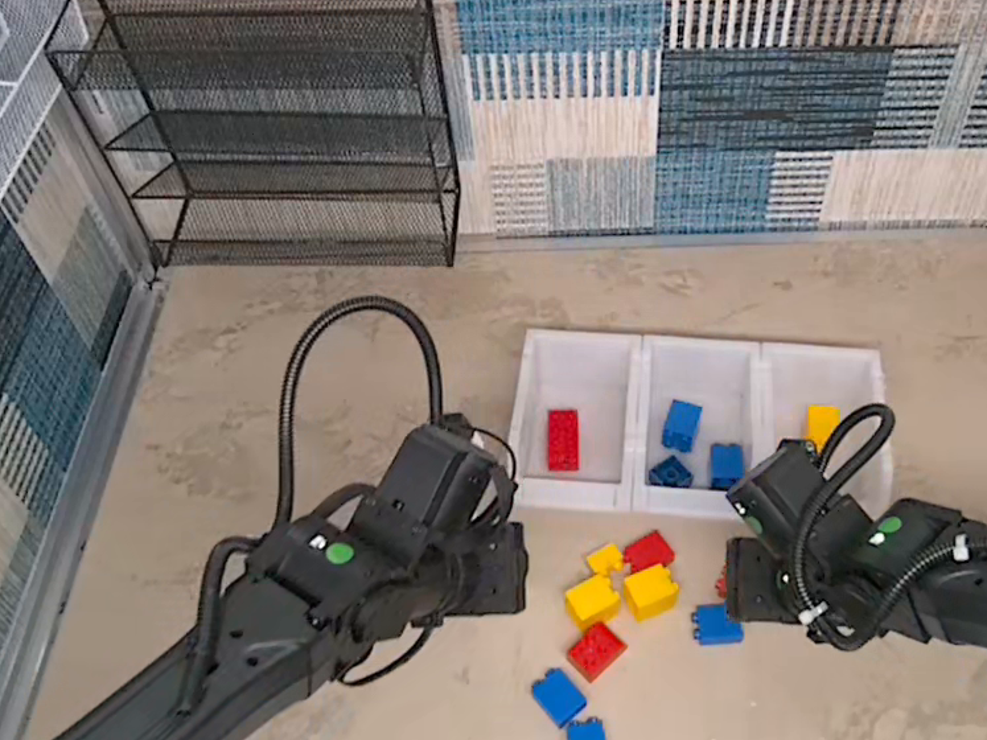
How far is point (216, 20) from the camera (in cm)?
102.7
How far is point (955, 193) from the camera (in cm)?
123.1
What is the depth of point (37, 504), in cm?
103.2
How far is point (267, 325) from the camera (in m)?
1.16
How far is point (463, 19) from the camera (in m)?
1.03
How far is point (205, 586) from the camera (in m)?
0.52
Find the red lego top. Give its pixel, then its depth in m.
(652, 551), 0.957 m
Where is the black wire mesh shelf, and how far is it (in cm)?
(238, 116), 111.3 cm
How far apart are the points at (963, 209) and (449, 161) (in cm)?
63.4
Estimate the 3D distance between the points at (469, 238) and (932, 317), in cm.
55.9
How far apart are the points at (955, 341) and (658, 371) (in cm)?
35.5
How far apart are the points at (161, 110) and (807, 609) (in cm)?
86.7
